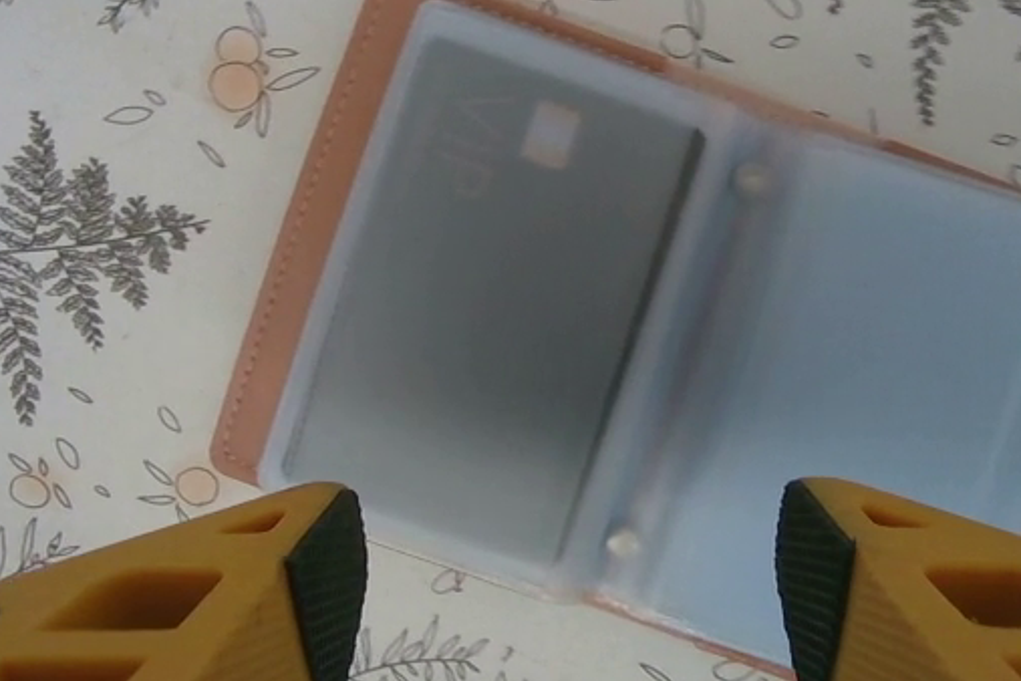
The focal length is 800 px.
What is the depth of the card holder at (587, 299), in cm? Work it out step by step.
Actual size ≈ 10.4 cm
Opposite edges: (591, 599), (774, 102)
Size in pixels = √((774 - 591)² + (599 - 102)²) = 530 px
Depth = focal length × actual size / size in pixels = 800 × 10.4 / 530 = 15.7 cm
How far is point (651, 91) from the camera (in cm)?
14.4
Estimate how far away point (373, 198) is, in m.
0.146
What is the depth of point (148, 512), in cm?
15.8
